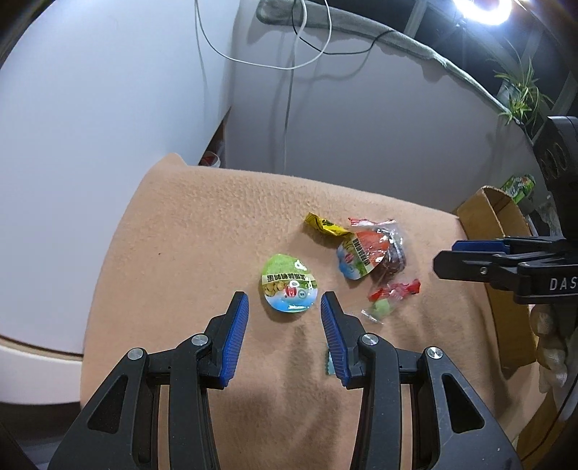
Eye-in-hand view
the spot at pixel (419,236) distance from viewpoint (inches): 8.7
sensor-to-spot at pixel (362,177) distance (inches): 28.4
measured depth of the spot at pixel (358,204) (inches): 8.9
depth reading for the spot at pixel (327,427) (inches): 4.7
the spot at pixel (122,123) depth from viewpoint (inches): 5.6
